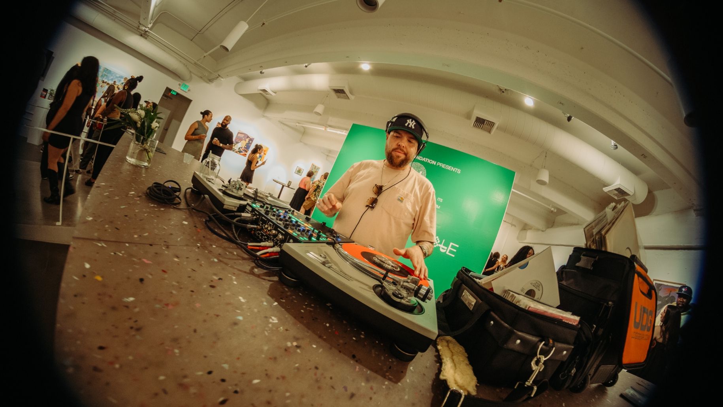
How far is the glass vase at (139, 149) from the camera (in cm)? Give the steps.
Edge pixels: (151, 138), (141, 166)
Physical span ≈ 17.8 cm
Apparent span = √((151 - 141)² + (166 - 138)²) = 30 px
Focal length ≈ 210 px
Distance = focal length × physical span / apparent span = 210 × 17.8 / 30 = 124.6 cm
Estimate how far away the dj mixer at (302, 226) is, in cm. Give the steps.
Edge pixels: (252, 217), (350, 240)
Physical span ≈ 36.6 cm
Apparent span = √((350 - 252)² + (240 - 217)²) = 101 px
Distance = focal length × physical span / apparent span = 210 × 36.6 / 101 = 76.1 cm
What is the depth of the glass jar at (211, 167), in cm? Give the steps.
Edge pixels: (210, 152), (210, 178)
Physical span ≈ 13.7 cm
Apparent span = 178 - 152 = 26 px
Distance = focal length × physical span / apparent span = 210 × 13.7 / 26 = 110.7 cm
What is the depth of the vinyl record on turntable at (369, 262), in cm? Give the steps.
Edge pixels: (342, 243), (428, 286)
Physical span ≈ 35.7 cm
Apparent span = √((428 - 342)² + (286 - 243)²) = 96 px
Distance = focal length × physical span / apparent span = 210 × 35.7 / 96 = 78.1 cm
